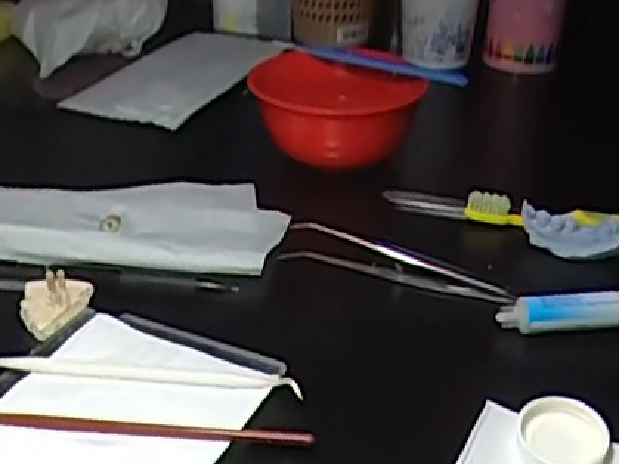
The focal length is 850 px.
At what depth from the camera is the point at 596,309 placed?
1.233 ft

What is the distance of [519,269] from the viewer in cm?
46.2

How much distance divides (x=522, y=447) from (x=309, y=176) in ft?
0.80

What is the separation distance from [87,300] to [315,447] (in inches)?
5.64

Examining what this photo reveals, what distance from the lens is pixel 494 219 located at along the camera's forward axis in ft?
1.53

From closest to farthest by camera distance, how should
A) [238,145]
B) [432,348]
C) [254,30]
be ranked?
[432,348] < [238,145] < [254,30]

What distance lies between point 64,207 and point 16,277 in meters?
0.08

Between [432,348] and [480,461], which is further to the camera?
[432,348]

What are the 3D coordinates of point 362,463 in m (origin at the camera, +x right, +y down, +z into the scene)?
(0.020, 0.087, 0.319)

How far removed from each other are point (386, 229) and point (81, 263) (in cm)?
18.0

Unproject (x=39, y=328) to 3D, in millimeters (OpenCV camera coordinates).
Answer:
(-120, 43, 380)

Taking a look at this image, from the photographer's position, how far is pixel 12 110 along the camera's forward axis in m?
0.65

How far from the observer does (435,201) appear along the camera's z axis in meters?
0.48

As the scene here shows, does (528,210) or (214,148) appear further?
(214,148)

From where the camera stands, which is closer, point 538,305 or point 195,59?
point 538,305

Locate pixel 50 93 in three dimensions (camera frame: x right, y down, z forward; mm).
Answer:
(-201, -108, 666)

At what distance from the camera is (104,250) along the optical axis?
0.42 meters

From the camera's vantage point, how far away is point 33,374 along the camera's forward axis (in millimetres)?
347

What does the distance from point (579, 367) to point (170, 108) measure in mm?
335

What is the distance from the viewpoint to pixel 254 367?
35.6 cm

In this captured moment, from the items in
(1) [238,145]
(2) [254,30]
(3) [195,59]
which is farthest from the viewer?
(2) [254,30]

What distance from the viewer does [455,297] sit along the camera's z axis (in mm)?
410

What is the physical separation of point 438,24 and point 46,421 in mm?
485
